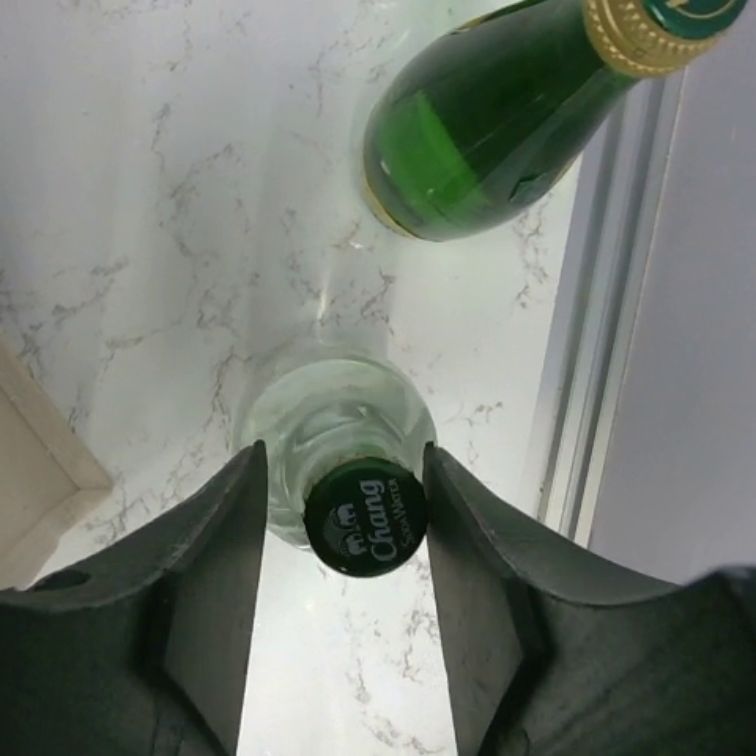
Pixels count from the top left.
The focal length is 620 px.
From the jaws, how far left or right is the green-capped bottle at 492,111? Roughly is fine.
Right 4 cm.
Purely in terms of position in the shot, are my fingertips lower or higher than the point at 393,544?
Higher.
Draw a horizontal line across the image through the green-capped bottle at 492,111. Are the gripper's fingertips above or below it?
Below.
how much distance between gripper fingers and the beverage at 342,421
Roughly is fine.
2 cm.
